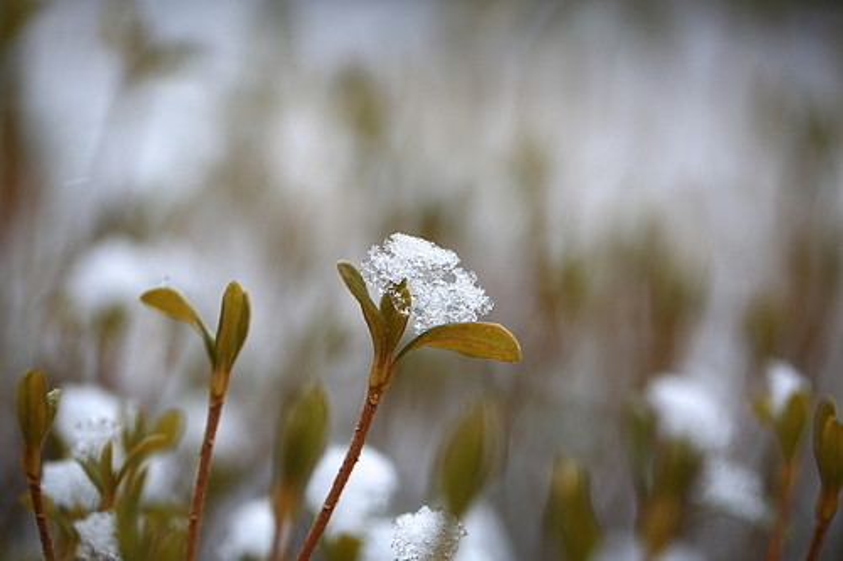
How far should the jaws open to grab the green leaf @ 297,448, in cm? Around 0.6 centimeters across.
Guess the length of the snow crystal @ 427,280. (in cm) It's about 1.6 centimeters long.
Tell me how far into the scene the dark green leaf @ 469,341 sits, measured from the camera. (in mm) Estimated at 137 millimeters.
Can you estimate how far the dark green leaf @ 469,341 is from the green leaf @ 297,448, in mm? They're about 38 millimeters apart.
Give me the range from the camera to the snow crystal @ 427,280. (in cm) I'd estimate 14.5 centimeters.
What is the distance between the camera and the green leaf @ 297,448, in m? The camera is 0.163 meters from the green leaf @ 297,448.
